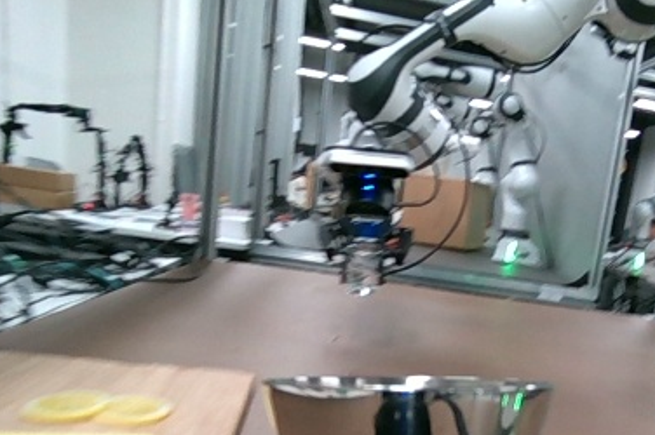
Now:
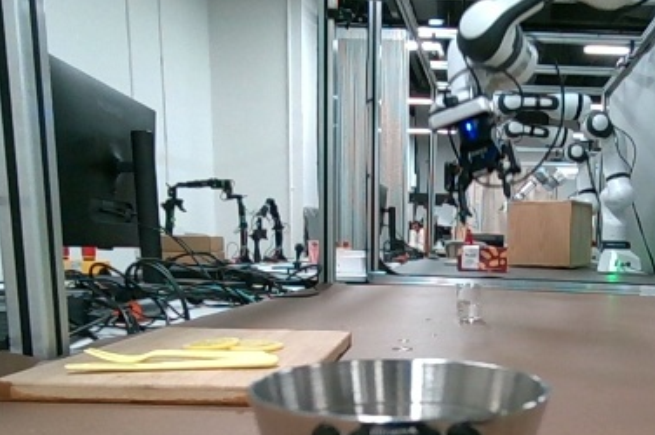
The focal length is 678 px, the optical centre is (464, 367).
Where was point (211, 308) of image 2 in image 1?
[60, 297]
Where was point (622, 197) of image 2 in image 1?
[527, 186]
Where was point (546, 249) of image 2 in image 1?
[440, 228]
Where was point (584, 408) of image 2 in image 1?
out of view
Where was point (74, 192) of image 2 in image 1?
out of view
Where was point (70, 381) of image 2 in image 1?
out of view
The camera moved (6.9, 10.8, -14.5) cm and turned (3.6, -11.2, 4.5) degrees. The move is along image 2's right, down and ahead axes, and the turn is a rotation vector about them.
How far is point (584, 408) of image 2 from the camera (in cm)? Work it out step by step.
In image 1: out of view, so can't triangulate
Depth ≈ 57.4 cm
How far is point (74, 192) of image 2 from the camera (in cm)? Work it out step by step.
In image 1: out of view, so can't triangulate
Depth ≈ 121.1 cm
